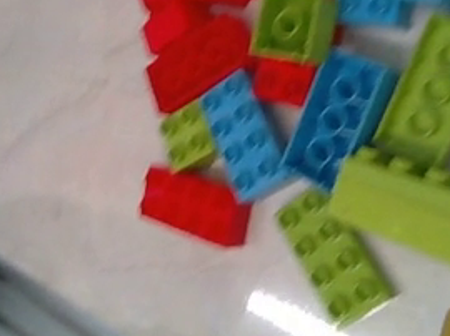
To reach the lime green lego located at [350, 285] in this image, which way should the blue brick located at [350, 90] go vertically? Down.
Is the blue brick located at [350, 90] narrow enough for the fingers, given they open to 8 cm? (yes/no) Yes.
